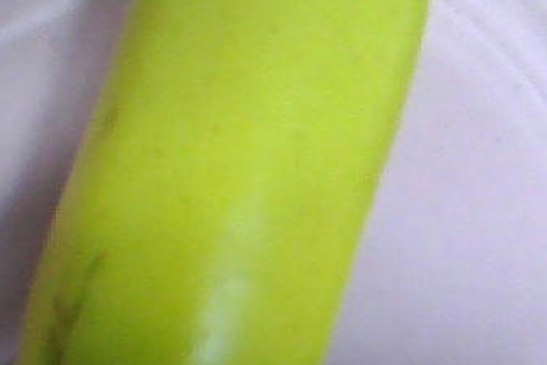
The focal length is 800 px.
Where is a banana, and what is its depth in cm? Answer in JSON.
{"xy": [193, 277], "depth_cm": 8.8}
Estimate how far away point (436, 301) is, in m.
0.144
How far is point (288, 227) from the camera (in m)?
0.090
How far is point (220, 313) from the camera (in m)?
0.088
